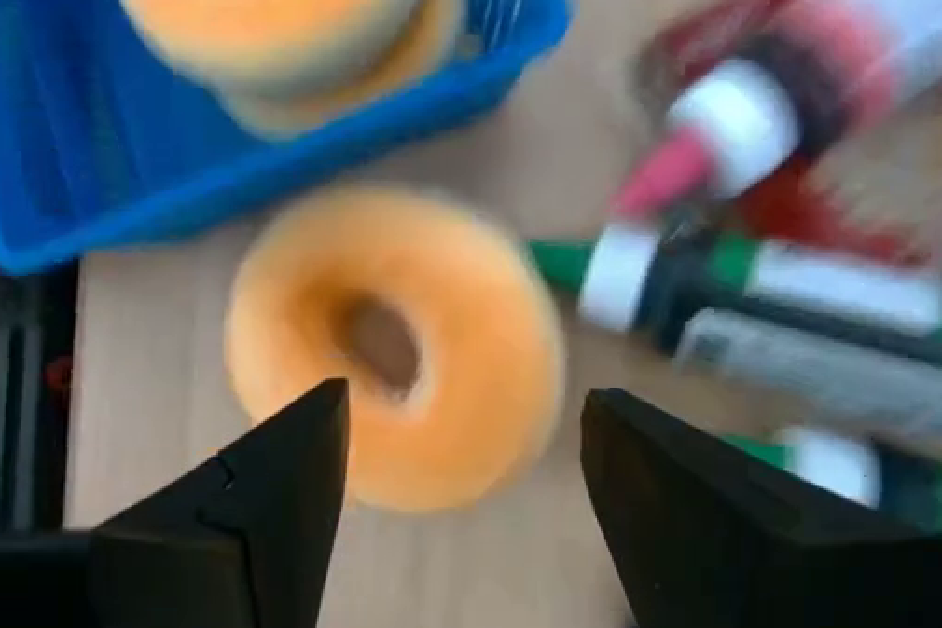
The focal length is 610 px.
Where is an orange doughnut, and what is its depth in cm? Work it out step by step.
Position in the image: (381, 243)
Opposite edges: (260, 238), (541, 448)
Size in the image = sqrt((541 - 260)**2 + (448 - 238)**2) = 351 px
Actual size ~ 8.9 cm
Distance from the camera = focal length * actual size / size in the image = 610 * 8.9 / 351 = 15.5 cm
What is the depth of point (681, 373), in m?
0.172
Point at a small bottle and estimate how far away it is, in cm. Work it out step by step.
Position in the image: (883, 28)
Opposite edges: (773, 22), (844, 136)
Size in the image = sqrt((844 - 773)**2 + (136 - 22)**2) = 134 px
Actual size ~ 3.0 cm
Distance from the camera = focal length * actual size / size in the image = 610 * 3.0 / 134 = 13.7 cm
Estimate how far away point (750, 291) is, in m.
0.139
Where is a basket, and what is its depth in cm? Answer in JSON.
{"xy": [110, 159], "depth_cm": 20.5}
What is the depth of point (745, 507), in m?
0.062
